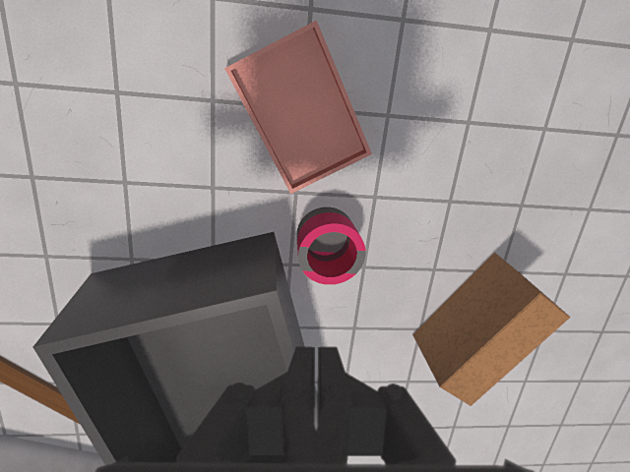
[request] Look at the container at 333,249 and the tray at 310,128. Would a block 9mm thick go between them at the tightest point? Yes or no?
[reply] Yes.
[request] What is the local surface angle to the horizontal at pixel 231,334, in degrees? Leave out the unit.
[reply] 0
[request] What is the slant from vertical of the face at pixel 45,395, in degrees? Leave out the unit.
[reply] 90
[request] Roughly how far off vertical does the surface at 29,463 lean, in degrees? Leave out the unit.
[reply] 0
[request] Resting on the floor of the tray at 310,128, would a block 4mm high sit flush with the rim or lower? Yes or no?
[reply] Yes.
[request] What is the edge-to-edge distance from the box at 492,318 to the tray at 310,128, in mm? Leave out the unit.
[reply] 112
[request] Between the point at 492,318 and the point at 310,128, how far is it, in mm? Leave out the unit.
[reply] 153
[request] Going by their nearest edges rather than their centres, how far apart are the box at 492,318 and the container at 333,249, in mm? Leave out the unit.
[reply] 80
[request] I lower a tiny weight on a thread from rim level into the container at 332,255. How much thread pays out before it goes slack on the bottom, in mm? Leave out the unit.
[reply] 27
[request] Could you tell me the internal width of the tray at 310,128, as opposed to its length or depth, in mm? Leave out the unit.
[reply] 46
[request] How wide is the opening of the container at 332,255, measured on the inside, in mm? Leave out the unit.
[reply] 28
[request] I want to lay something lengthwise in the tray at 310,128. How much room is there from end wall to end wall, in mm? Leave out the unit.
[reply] 68
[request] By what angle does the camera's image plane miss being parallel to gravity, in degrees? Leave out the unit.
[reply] 66
